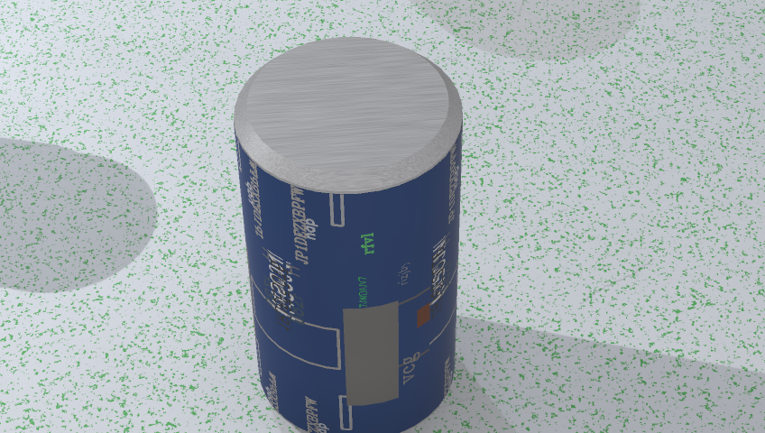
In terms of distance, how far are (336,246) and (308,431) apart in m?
0.092

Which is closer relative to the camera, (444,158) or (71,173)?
(444,158)

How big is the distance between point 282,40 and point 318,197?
0.240 m

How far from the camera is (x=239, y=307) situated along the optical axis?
57.8cm

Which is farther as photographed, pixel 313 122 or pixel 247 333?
pixel 247 333

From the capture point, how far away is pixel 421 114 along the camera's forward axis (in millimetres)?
466

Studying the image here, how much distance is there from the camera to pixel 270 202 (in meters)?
0.465

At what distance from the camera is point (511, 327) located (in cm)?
57.0

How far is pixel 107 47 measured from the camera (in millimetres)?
679

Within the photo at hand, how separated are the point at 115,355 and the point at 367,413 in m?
0.098

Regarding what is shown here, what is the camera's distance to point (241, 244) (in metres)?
0.600

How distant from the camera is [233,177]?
0.624 meters

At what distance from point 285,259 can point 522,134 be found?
187 millimetres

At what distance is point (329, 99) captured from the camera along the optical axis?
0.470 meters

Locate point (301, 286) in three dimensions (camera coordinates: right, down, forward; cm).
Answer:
(-2.4, 2.1, 48.2)

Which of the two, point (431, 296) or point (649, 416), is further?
point (649, 416)

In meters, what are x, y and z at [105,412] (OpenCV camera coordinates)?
(-0.092, 0.065, 0.546)
